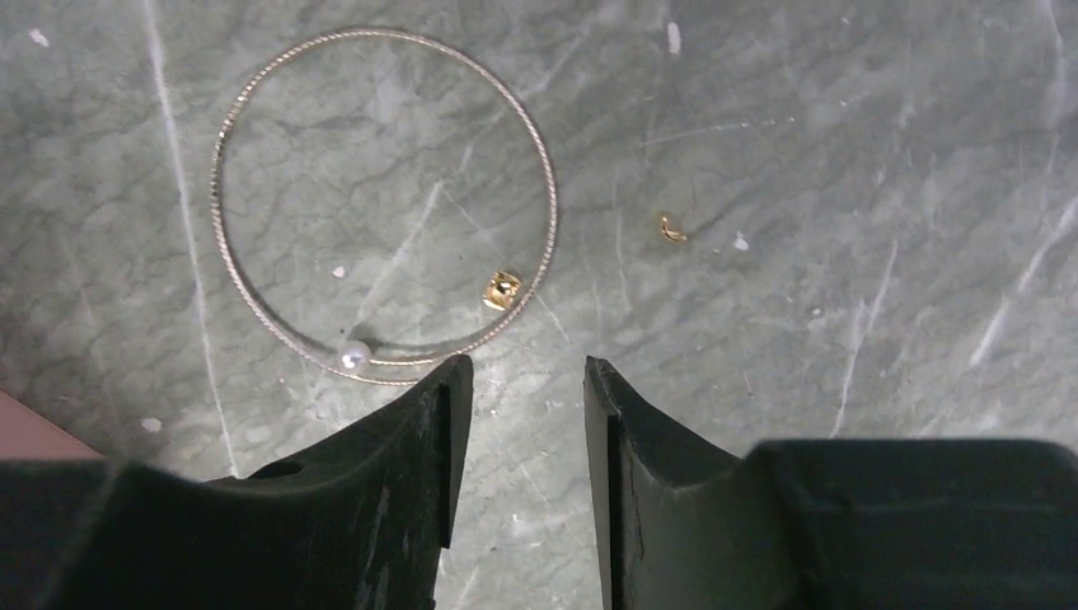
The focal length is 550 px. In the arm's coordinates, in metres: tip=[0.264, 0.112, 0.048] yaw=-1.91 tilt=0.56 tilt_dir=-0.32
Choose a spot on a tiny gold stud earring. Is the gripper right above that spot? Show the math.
Tiny gold stud earring: pixel (504, 286)
Going straight down, the gripper lands at: (534, 317)
Offset right in the image ≈ -0.010 m
Offset up in the image ≈ 0.012 m
Image right, in the arm's axes = (cos(yaw), sin(yaw)) = (cos(-1.91), sin(-1.91)) = (-0.333, -0.943)
Image up, in the arm's axes = (-sin(yaw), cos(yaw)) = (0.943, -0.333)
Move = offset right × image right + offset up × image up = -0.010 × (-0.333, -0.943) + 0.012 × (0.943, -0.333) = (0.015, 0.005) m
Goal = tip + move = (0.264, 0.112) + (0.015, 0.005) = (0.279, 0.117) m
Length of the move = √(0.015² + 0.005²) = 0.016 m
Lined up (within 0.02 m)? 0.016 < 0.02, so yes
